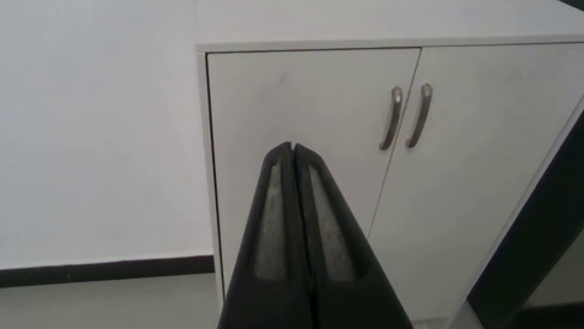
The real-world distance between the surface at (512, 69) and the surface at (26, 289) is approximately 113.8 cm.
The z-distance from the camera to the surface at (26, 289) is 96.9 cm.
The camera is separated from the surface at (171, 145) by 79.8 cm.
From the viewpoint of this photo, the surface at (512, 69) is 50.1 cm away.
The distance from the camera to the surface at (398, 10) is 51.6 cm.
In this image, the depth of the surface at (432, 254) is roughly 72.2 cm.
